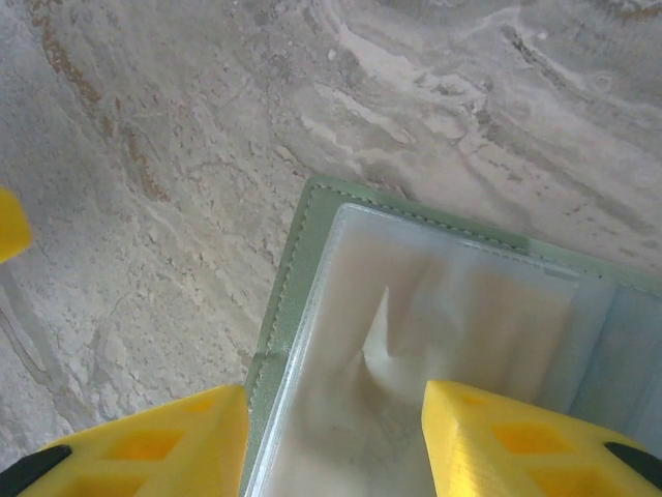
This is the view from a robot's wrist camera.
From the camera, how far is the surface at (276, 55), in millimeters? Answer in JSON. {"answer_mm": 121}
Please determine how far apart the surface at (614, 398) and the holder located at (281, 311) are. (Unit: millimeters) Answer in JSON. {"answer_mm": 85}
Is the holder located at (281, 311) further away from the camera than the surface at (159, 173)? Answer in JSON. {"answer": false}
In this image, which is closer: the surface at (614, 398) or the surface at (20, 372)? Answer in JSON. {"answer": "surface at (614, 398)"}
